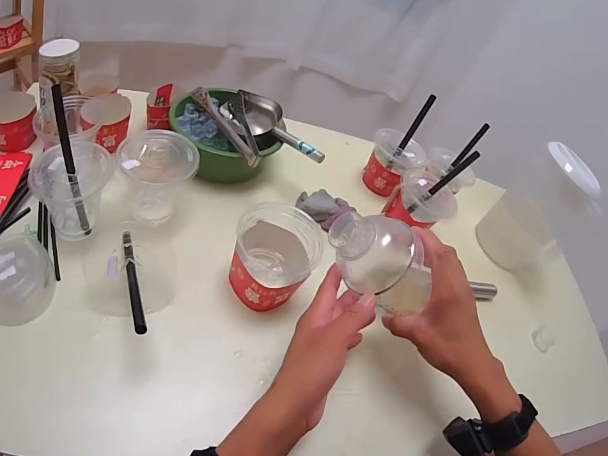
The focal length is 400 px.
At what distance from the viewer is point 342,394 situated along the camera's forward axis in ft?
1.318

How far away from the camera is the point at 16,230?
0.383 m

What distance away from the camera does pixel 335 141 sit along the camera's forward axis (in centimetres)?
73.0

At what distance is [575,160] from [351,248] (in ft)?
1.614

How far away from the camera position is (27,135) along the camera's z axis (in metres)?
0.467

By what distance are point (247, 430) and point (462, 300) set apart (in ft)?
0.780

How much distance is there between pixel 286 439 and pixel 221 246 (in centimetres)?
26.0

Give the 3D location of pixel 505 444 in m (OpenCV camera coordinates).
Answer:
(0.209, 0.216, 0.321)

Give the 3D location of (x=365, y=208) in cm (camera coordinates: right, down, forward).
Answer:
(9.7, -3.2, 61.7)

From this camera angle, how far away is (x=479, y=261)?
2.304 feet

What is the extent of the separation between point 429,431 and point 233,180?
0.432 metres

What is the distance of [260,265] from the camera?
0.470 m

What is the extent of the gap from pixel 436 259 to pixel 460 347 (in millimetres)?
92

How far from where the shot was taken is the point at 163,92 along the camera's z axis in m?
0.574

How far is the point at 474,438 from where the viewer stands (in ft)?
1.106

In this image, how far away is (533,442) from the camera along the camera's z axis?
1.028 ft

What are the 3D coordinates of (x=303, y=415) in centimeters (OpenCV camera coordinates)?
(-0.1, 14.7, 28.6)
